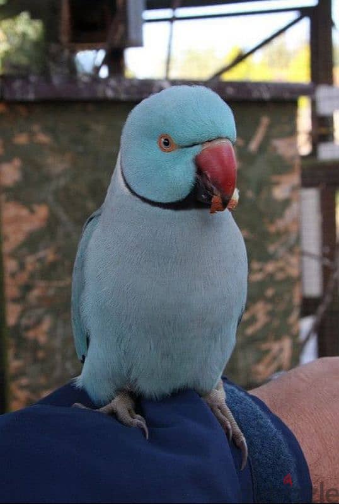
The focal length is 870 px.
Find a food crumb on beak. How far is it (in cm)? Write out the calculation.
Position in the image: (219, 203)
Endpoints: (210, 208), (238, 197)
Apparent span = √((238 - 210)² + (208 - 197)²) = 30 px
Real span ≈ 1.6 cm
Depth = focal length · real span / apparent span = 870 · 1.6 / 30 = 46.4 cm
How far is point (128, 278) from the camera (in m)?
0.477
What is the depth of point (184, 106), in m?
0.451
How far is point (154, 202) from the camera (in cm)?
47.7
